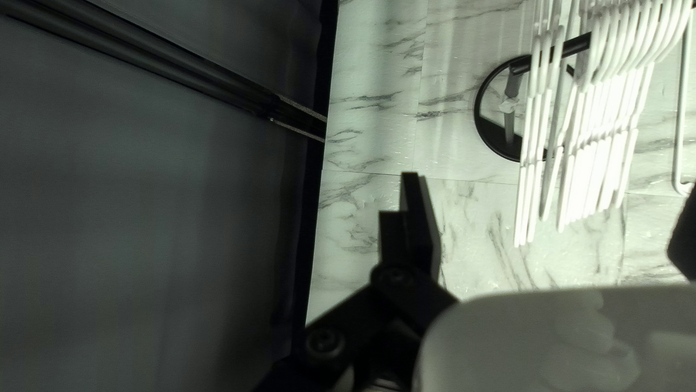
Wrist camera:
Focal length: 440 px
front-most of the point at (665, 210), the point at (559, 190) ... point at (559, 190)
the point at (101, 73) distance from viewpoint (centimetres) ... 50.4
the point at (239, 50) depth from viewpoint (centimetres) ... 70.9
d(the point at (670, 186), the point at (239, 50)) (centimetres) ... 64.8
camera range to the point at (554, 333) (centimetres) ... 7.4
